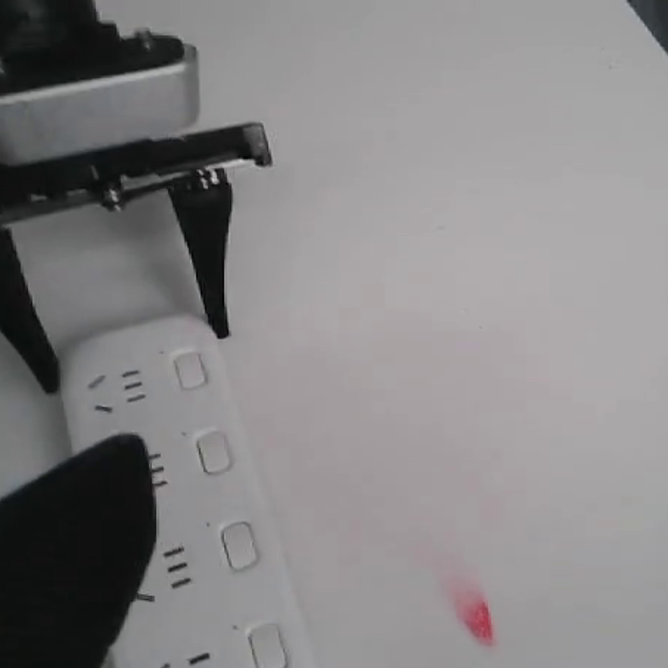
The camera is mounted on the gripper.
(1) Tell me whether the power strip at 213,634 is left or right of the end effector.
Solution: left
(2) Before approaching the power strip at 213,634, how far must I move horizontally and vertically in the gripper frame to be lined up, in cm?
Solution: left: 7.6 cm; down: 14.2 cm
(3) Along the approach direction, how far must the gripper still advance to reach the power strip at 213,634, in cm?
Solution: roughly 12.8 cm
